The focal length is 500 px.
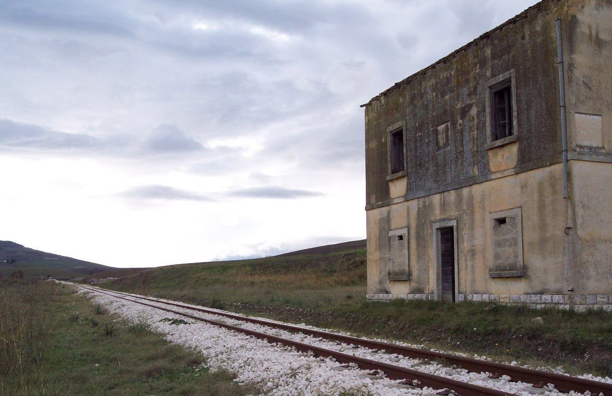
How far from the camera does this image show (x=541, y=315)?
36.9ft

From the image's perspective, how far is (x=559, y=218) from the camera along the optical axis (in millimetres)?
11430

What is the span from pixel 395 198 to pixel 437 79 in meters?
4.28

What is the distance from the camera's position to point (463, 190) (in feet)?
47.9

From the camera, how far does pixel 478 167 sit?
14031 millimetres

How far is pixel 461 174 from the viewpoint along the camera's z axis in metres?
14.7

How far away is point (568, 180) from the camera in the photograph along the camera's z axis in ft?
37.0

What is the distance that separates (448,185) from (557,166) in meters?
3.94

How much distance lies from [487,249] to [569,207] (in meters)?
2.74

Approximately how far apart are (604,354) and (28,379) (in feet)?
31.8

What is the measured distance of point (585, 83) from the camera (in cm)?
1173

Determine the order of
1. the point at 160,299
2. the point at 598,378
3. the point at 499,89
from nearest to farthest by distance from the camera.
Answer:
1. the point at 598,378
2. the point at 499,89
3. the point at 160,299

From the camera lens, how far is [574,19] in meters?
11.7

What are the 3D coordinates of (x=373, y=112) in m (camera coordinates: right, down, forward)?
(2.66, -3.35, 19.70)

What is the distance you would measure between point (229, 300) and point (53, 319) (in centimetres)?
1180

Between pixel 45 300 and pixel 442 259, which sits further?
pixel 45 300

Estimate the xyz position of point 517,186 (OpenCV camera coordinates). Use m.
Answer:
(5.34, -0.29, 12.67)

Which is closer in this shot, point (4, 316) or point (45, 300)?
point (4, 316)

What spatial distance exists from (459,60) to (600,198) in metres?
5.94

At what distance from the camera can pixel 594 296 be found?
11.1 meters

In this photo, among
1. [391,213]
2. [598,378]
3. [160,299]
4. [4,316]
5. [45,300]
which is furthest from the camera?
[160,299]

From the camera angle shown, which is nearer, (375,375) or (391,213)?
(375,375)

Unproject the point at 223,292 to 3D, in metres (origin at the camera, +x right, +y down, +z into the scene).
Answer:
(-5.60, 6.44, 34.06)
